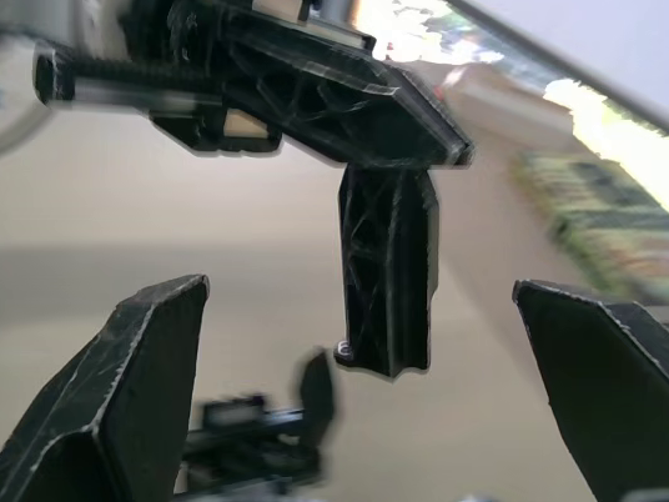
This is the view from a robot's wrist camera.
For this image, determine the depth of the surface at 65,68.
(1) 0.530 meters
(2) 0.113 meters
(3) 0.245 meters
2

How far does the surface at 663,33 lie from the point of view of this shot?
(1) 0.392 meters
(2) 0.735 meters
2

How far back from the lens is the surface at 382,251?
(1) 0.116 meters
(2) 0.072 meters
1

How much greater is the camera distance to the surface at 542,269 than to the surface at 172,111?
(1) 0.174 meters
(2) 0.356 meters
2

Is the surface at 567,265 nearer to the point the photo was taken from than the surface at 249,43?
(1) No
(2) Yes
1

